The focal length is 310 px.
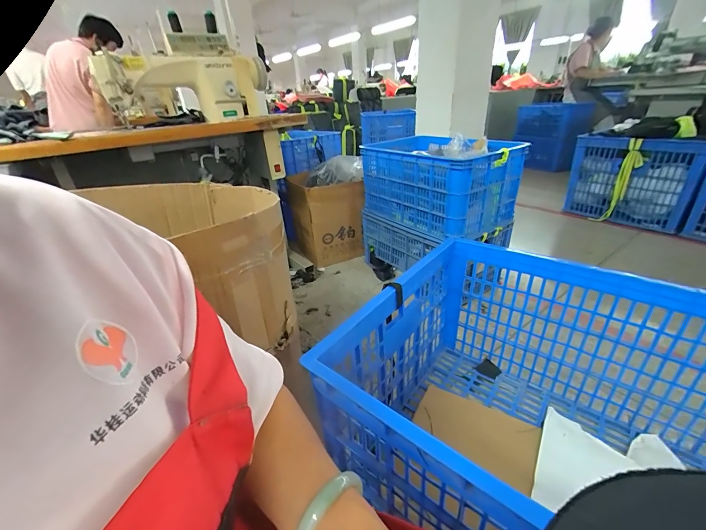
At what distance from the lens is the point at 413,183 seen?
1.218m

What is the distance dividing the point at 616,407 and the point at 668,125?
1.693 metres

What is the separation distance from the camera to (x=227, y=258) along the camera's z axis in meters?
0.491

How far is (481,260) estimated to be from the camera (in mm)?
886

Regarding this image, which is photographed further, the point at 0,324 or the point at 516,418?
the point at 516,418

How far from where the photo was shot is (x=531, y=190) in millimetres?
2457

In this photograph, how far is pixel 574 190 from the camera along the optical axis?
2.000m

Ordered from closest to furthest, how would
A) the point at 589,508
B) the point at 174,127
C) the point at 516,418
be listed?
1. the point at 589,508
2. the point at 516,418
3. the point at 174,127

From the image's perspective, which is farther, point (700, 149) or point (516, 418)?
point (700, 149)

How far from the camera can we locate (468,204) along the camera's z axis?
1097 millimetres

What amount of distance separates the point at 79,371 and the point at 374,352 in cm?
61.1

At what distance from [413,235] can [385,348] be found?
0.668 meters

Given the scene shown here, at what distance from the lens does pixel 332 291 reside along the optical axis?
4.856 ft

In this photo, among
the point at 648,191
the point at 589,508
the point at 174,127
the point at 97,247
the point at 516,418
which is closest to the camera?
the point at 97,247

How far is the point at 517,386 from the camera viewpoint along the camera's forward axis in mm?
930

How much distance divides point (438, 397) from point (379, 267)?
0.718 metres

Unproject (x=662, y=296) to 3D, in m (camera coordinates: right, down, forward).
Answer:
(0.657, 0.067, 0.666)

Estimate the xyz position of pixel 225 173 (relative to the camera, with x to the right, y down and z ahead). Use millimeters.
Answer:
(-612, -439, 1500)

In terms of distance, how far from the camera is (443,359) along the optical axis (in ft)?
3.476

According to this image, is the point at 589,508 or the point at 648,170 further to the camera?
the point at 648,170

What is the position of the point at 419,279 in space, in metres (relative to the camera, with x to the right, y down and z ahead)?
(0.168, 0.036, 0.791)

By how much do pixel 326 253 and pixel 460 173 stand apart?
30.90 inches

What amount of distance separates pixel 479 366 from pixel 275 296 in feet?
2.342
